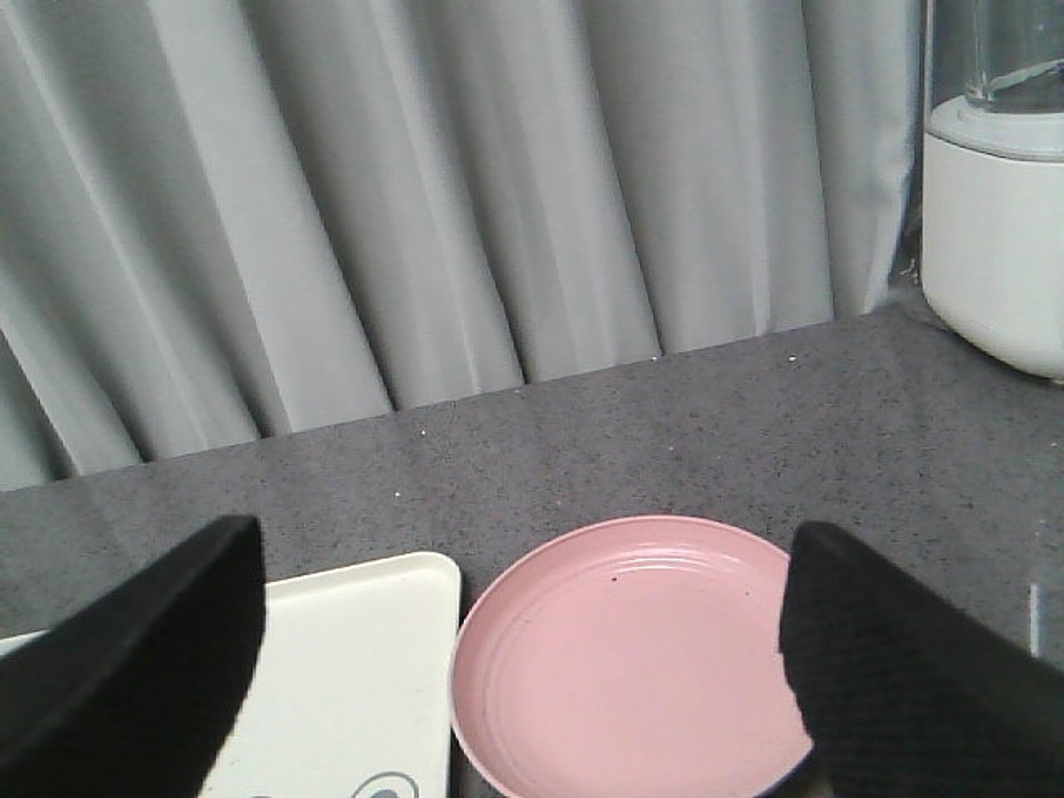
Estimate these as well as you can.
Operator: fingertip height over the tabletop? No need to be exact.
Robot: 267 mm
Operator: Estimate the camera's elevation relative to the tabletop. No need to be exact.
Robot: 346 mm
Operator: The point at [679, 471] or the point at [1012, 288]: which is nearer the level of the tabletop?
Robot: the point at [679, 471]
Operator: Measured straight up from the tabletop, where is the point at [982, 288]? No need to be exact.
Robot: 72 mm
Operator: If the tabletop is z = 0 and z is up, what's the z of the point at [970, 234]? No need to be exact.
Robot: 108 mm
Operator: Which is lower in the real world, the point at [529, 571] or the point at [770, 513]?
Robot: the point at [770, 513]
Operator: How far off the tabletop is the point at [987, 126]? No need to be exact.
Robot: 179 mm
